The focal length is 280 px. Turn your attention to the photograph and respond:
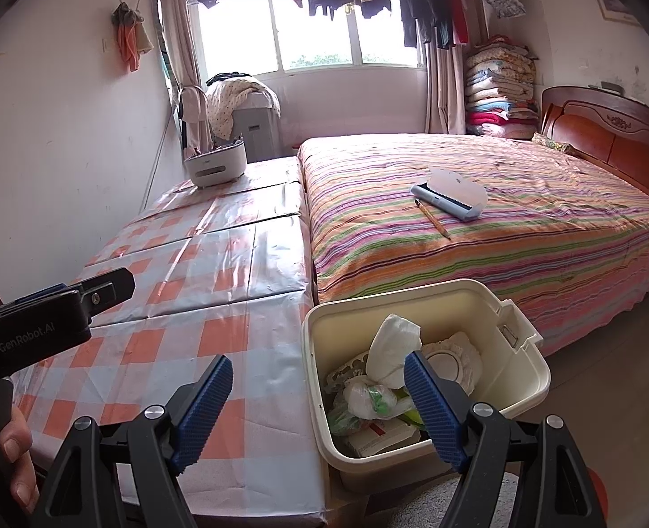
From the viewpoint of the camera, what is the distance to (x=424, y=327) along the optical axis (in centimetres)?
30.4

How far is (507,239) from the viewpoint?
1.270ft

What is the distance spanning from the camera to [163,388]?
216 mm

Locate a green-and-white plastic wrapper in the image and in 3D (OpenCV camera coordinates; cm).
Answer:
(375, 398), at (4.7, 12.1, 22.7)

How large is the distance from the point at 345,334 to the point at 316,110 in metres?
2.694

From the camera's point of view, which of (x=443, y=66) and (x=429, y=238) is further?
(x=443, y=66)

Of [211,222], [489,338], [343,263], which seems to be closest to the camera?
[489,338]

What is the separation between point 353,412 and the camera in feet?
0.763

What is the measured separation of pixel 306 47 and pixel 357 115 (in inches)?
35.87

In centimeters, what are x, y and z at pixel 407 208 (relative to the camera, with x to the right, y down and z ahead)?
(15.3, -10.2, 48.5)

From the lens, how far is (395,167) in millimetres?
741

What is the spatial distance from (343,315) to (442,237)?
216 millimetres

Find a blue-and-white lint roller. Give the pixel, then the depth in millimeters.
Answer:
[451,193], 468 millimeters

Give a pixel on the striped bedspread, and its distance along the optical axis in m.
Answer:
(520, 229), 0.397 m

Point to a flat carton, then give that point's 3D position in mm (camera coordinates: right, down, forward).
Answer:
(383, 436), at (61, 170, 231)

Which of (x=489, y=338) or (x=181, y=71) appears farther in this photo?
(x=181, y=71)

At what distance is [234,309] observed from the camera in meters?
0.311

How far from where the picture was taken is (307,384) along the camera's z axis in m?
0.215

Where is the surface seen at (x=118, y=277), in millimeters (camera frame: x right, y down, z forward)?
(-114, 5, 121)

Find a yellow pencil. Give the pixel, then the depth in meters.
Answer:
(433, 218), 0.435 meters

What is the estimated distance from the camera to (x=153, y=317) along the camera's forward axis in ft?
1.031

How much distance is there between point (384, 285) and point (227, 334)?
214 millimetres
